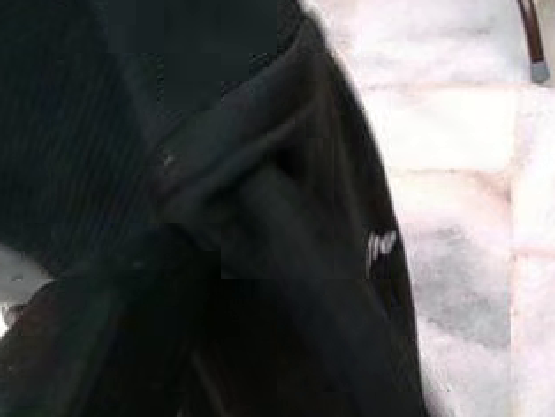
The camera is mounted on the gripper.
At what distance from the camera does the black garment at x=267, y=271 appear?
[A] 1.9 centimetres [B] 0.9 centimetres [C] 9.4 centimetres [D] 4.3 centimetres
[C] 9.4 centimetres

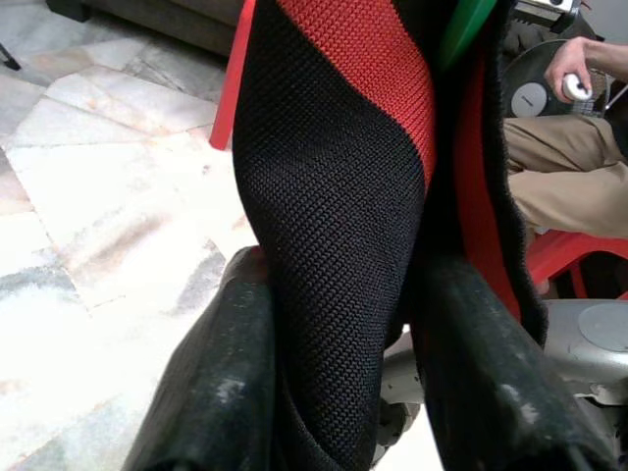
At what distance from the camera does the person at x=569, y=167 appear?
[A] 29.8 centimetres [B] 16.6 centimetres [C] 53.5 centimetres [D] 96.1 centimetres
[D] 96.1 centimetres

